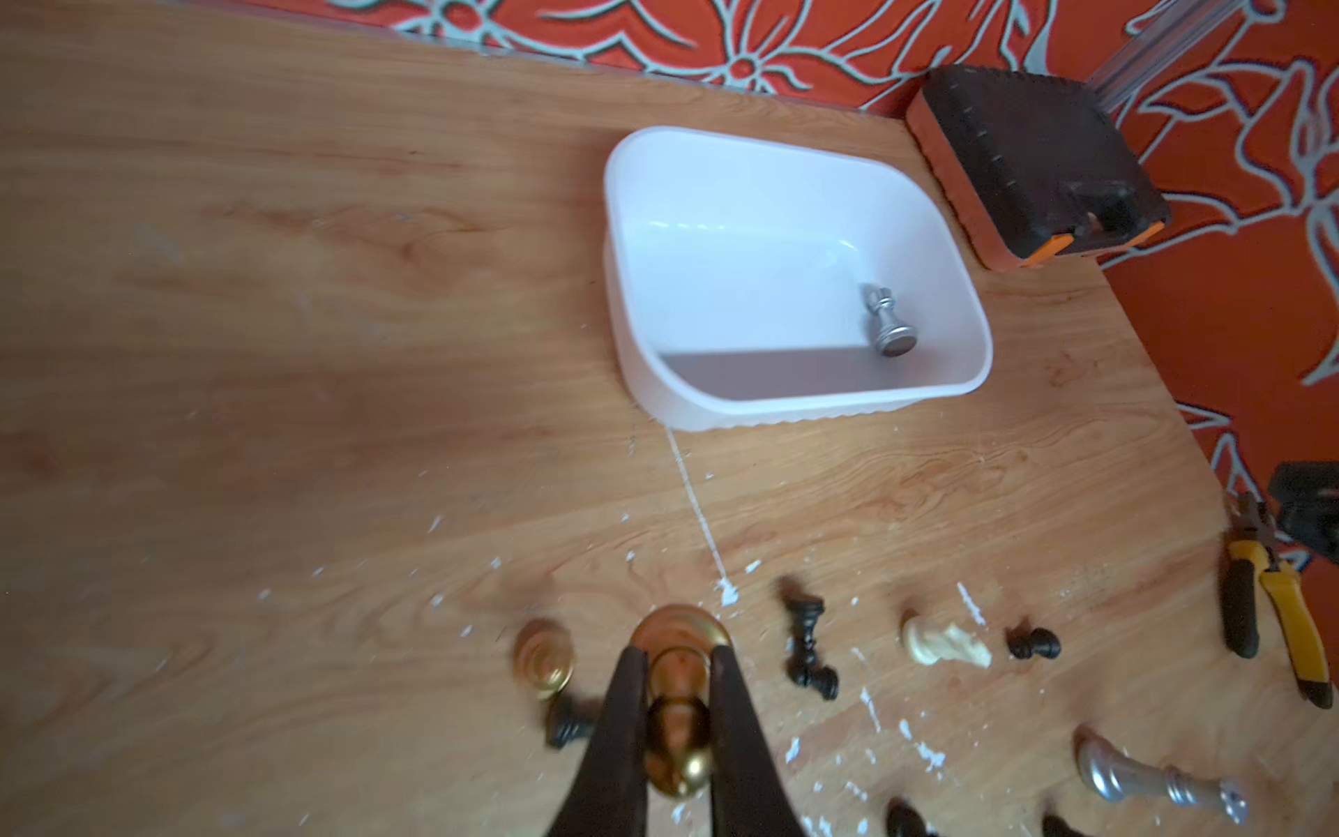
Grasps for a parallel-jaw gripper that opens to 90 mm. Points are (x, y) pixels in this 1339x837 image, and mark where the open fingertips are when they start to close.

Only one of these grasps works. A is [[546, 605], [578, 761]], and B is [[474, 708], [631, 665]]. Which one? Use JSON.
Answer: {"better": "A", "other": "slips"}

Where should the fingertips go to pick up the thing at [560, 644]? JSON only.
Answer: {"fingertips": [[505, 609], [603, 766]]}

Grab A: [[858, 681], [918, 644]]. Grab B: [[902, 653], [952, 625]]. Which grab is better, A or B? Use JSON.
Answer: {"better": "B", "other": "finger_hits_object"}

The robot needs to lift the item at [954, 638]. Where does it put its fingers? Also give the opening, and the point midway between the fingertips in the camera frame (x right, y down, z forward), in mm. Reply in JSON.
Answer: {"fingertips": [[900, 598], [957, 693]], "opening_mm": 56, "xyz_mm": [146, 131, 273]}

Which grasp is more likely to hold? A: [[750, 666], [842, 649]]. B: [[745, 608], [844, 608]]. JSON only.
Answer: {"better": "B", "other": "slips"}

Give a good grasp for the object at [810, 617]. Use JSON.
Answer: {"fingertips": [[766, 582], [849, 711]]}

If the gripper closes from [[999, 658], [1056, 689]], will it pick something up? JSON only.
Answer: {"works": false, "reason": "slips"}

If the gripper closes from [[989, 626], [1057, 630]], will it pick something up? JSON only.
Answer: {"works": false, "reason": "slips"}

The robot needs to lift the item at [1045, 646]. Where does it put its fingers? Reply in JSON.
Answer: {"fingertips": [[1014, 695], [1037, 598]]}

